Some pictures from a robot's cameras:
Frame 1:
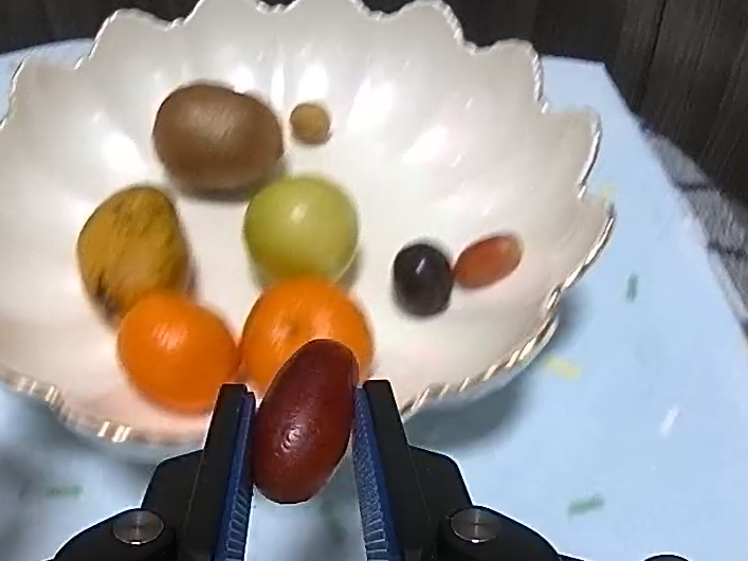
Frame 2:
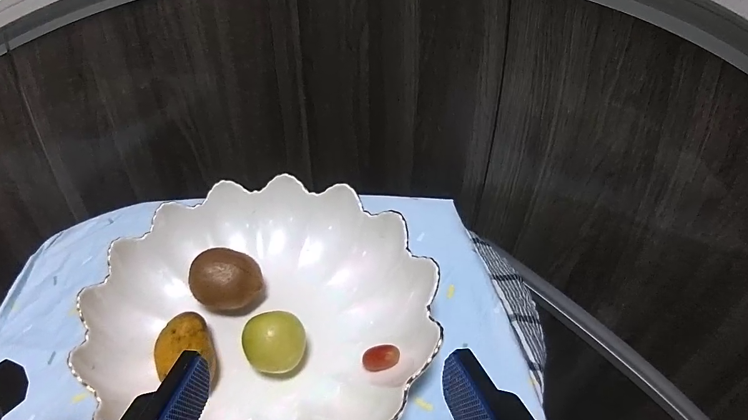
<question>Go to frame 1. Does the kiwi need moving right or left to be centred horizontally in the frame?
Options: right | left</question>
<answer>right</answer>
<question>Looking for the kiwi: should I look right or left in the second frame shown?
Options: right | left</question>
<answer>left</answer>
